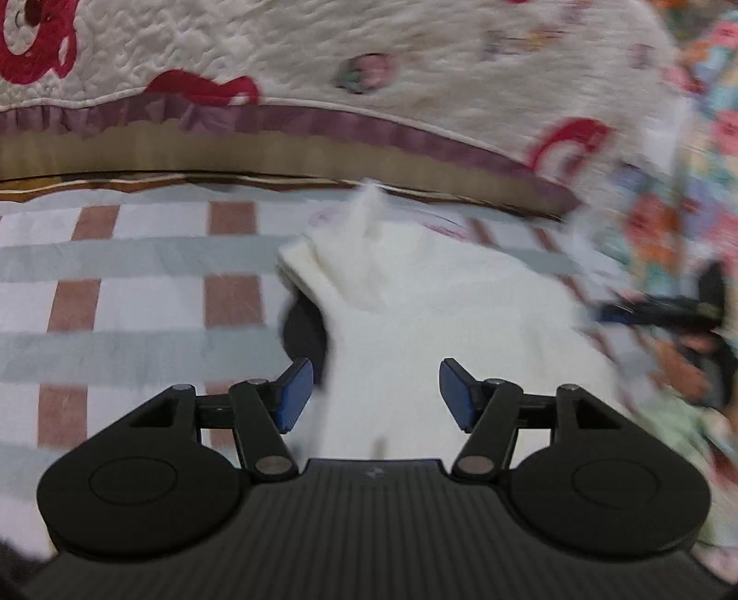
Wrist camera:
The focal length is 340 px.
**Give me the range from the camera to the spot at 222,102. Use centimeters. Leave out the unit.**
36.1

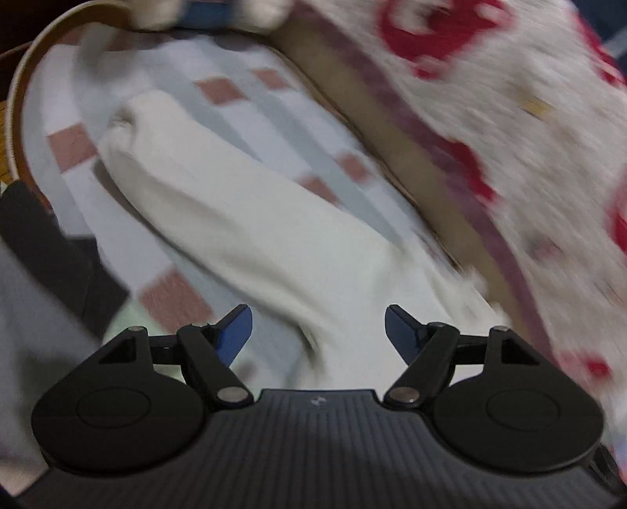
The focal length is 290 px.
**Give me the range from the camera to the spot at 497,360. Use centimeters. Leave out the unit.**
6.9

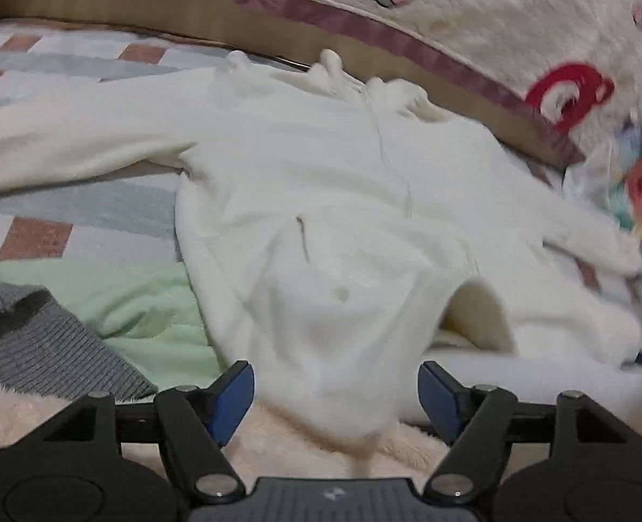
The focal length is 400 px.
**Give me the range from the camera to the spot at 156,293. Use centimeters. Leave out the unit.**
30.4

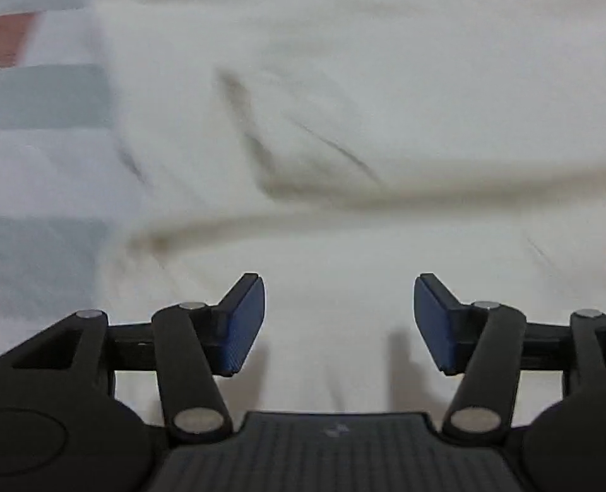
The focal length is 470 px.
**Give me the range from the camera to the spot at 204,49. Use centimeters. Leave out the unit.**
32.2

